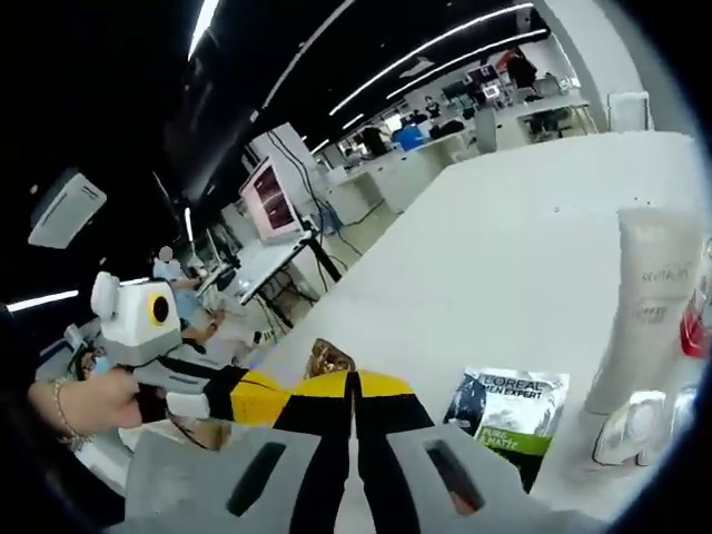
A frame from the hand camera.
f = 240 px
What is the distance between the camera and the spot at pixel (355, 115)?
460.6 centimetres
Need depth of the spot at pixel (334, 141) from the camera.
488.5 centimetres
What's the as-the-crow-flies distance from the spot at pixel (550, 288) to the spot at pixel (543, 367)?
11.4 centimetres
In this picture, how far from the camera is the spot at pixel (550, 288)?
22.3 centimetres
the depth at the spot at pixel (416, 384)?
24.5 centimetres
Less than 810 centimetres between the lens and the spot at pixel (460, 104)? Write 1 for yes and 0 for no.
1
